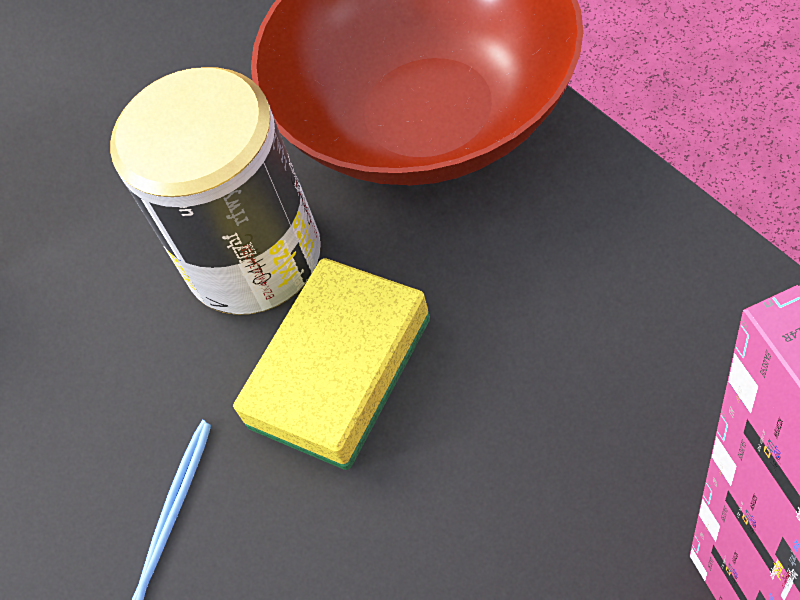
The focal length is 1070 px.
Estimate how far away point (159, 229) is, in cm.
49.7
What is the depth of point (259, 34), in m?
0.577
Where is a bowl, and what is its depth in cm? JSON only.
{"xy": [414, 80], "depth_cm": 61.2}
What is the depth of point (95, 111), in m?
0.646
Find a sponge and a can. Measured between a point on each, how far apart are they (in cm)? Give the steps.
Sponge: at (334, 362), depth ≈ 50.1 cm
Can: at (218, 188), depth ≈ 46.3 cm
Difference in the image plane ≈ 9.1 cm
Depth difference = 50.1 − 46.3 = 3.8 cm
Straight-line distance = √(difference in the image plane² + depth difference²) = √(9.1² + 3.8²) = 9.9 cm
